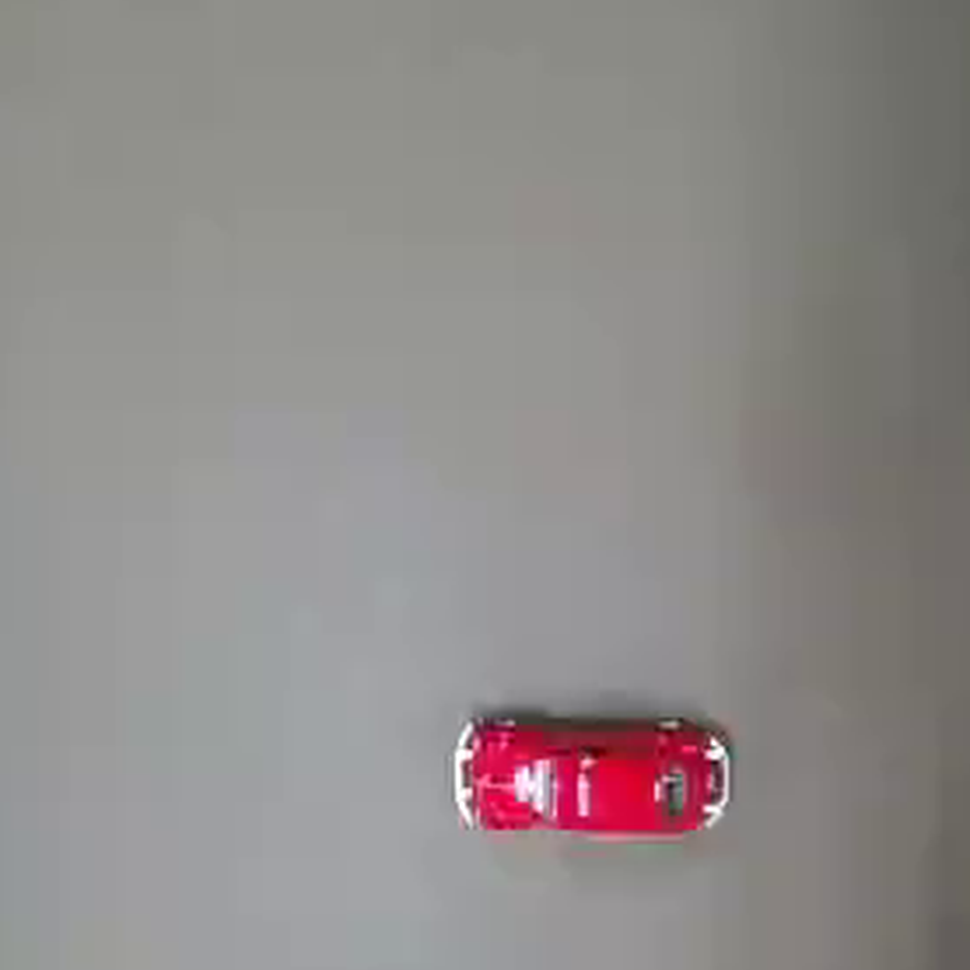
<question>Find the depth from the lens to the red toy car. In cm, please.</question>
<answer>57.1 centimetres</answer>
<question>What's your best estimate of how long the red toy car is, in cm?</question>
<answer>11.8 centimetres</answer>
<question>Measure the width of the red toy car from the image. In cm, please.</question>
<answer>4.4 centimetres</answer>
